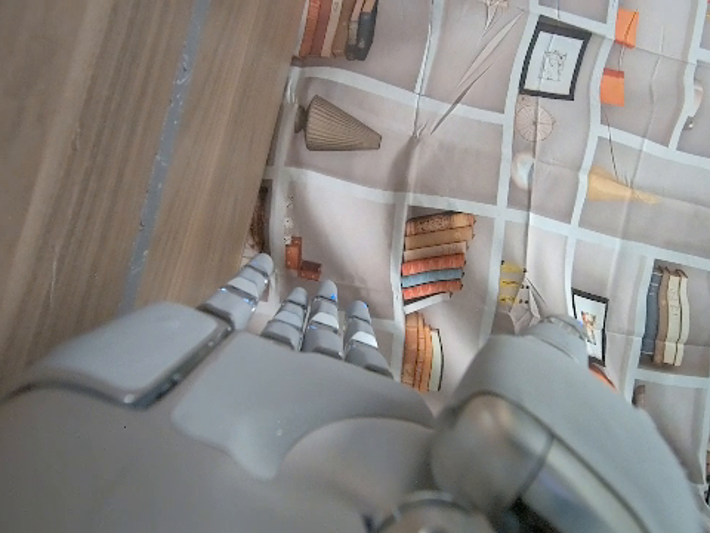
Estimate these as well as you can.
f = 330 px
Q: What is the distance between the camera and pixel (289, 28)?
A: Roughly 46.5 cm.
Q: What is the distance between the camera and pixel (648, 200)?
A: Roughly 56.4 cm.
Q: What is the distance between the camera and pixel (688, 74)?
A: Roughly 56.9 cm.
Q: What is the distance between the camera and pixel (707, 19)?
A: Roughly 57.8 cm.
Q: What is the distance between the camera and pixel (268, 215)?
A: Roughly 49.9 cm.
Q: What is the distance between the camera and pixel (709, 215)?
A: Roughly 57.7 cm.
